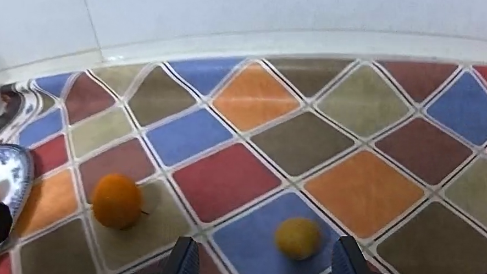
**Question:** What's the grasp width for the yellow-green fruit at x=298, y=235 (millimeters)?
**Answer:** 27

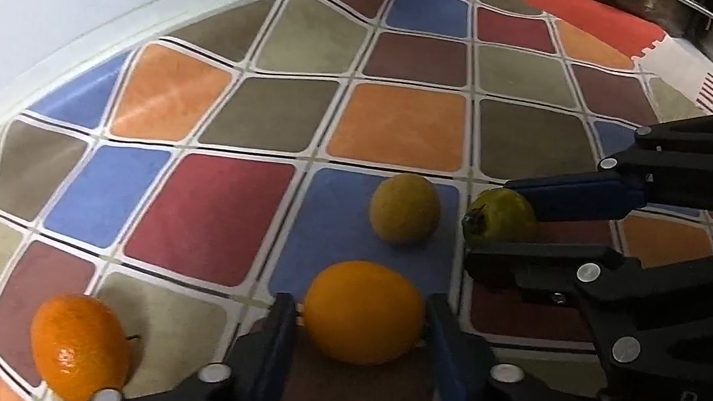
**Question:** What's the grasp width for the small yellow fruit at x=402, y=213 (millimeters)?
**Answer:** 26

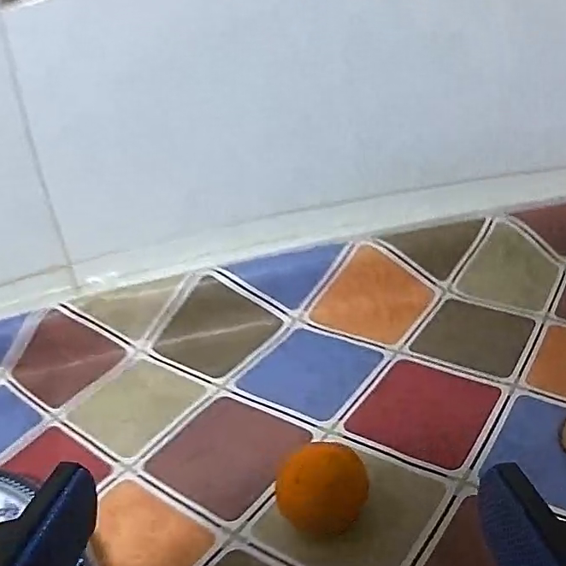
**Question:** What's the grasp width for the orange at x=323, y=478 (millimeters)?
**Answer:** 38

